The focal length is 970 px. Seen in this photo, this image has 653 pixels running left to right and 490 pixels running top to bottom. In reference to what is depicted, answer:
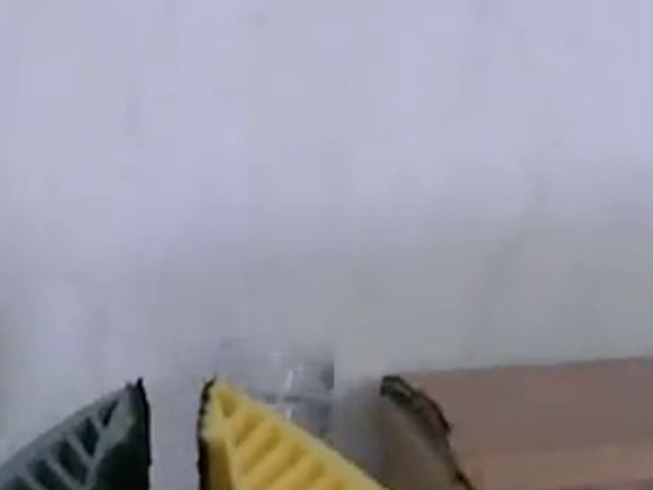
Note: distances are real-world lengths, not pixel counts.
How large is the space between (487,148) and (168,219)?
0.172 feet

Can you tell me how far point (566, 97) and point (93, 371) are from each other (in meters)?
0.09

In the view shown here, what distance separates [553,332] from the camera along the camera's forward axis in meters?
0.17

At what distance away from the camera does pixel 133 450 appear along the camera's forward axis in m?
0.12

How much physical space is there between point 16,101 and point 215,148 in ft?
0.11

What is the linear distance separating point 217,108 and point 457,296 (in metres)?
0.05

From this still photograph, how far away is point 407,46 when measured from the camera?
156 millimetres

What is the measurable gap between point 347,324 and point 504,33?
0.05m

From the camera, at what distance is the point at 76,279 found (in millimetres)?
153

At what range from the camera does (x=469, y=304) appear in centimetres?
16.3

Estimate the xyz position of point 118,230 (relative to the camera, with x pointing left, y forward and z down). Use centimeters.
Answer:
(3.3, 15.3, -0.2)

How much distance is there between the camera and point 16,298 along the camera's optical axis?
5.98 inches

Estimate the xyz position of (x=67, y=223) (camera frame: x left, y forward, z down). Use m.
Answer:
(0.041, 0.152, -0.003)

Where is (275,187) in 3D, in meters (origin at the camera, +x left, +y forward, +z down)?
(0.008, 0.156, -0.009)

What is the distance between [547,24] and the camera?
0.522 feet

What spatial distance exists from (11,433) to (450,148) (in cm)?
8.5

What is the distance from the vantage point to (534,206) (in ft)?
0.53

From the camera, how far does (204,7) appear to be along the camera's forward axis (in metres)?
0.15
